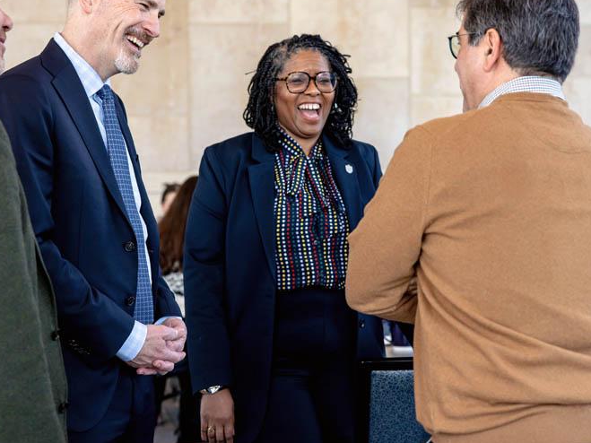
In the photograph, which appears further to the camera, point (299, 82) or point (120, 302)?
point (299, 82)

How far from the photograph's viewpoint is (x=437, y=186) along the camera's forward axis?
1.57m

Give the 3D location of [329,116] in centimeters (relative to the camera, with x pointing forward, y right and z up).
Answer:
(290, 11, 33)

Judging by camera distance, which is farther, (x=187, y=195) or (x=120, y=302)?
(x=187, y=195)

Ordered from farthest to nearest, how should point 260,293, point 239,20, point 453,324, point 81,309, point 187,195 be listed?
point 239,20 → point 187,195 → point 260,293 → point 81,309 → point 453,324

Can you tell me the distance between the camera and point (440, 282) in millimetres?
1602

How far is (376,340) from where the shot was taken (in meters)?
2.68

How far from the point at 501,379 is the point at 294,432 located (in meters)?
1.09

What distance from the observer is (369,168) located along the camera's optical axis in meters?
2.83

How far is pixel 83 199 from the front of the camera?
2.05 metres

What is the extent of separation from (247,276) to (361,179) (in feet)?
1.56

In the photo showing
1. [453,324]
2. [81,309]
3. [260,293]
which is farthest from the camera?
[260,293]

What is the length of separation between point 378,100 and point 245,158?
3716 mm

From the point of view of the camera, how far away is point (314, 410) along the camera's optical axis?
2.56 metres

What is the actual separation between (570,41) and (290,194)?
114 cm

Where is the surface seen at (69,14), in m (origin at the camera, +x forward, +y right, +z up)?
(2.28, -0.56, 0.51)

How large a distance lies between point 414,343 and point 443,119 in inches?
16.5

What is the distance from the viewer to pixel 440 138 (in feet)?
5.22

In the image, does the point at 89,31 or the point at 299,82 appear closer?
the point at 89,31

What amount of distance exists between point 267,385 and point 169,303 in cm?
39

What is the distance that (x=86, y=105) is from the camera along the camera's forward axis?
84.5 inches

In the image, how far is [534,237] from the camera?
5.09ft

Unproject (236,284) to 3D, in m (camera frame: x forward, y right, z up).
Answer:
(2.62, -0.17, -0.18)
